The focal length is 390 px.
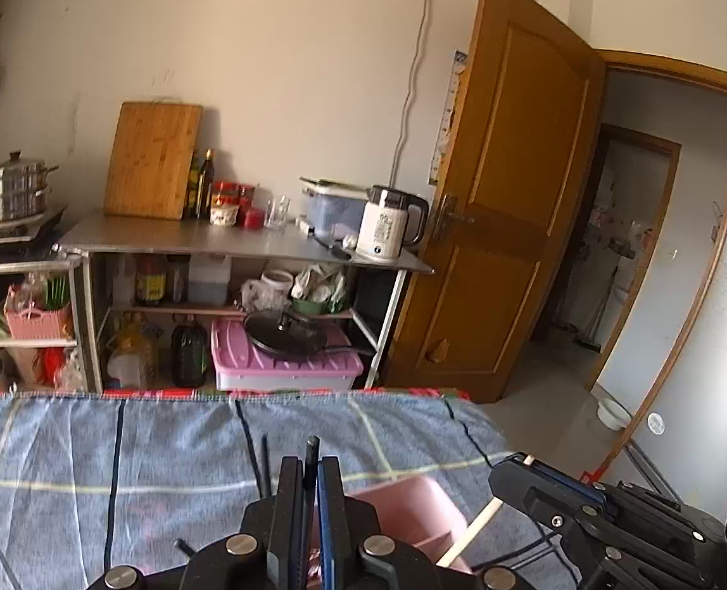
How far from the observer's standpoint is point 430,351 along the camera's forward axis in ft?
5.472

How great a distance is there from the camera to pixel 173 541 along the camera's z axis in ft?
0.908

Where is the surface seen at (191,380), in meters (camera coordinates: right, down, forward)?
(-0.709, 0.339, 1.472)

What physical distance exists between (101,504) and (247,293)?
1.212 meters

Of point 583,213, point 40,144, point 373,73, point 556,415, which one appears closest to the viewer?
point 40,144

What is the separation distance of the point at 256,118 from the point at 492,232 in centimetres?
101.7

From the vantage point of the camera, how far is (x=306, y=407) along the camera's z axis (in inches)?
20.47

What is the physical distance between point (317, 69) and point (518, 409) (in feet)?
6.505

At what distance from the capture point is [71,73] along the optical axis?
97.0 cm

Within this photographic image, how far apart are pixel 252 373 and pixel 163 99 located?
1.071m

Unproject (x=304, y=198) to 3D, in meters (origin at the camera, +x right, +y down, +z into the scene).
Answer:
(-0.230, -0.398, 1.547)

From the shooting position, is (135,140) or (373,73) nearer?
(135,140)

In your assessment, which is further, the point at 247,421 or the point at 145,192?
the point at 145,192

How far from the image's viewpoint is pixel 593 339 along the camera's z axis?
3571 mm

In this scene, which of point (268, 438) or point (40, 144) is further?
point (40, 144)

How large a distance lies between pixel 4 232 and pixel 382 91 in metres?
1.462

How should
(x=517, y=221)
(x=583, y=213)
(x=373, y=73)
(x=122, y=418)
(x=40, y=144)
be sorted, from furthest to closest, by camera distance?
(x=583, y=213), (x=517, y=221), (x=373, y=73), (x=40, y=144), (x=122, y=418)

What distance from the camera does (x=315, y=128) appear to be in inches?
57.09

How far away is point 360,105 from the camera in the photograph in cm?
147.6

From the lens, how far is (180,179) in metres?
1.259

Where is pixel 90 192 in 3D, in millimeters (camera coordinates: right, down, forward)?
(-1000, -442, 1180)

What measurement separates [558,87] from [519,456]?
173.3 centimetres

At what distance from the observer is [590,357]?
3.274 meters
